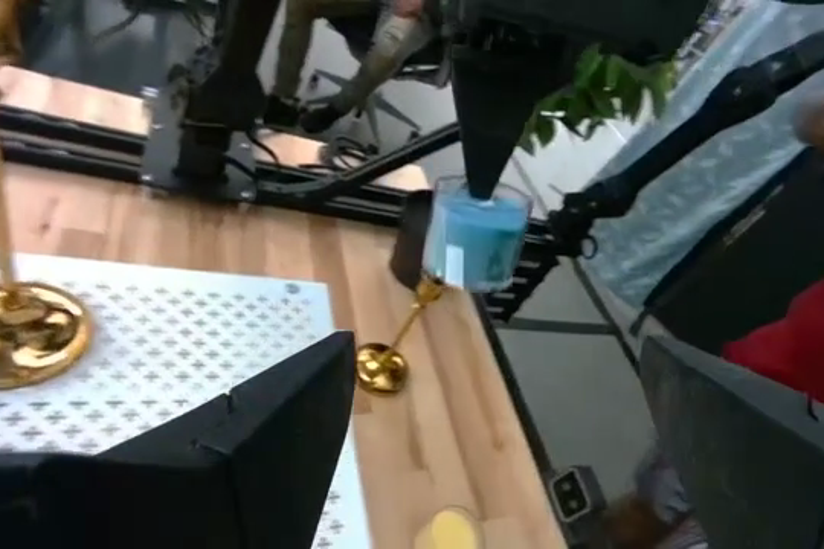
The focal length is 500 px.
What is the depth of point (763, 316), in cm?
204.9
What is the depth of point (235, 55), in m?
0.503
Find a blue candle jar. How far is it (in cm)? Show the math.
Pixel: (475, 243)
Edges: (428, 226), (522, 245)
Size in the image = √((522 − 428)² + (245 − 226)²) = 96 px
Real size ≈ 4.9 cm
Depth = focal length × real size ÷ size in the image = 500 × 4.9 ÷ 96 = 25.5 cm
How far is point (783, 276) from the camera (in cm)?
198.1
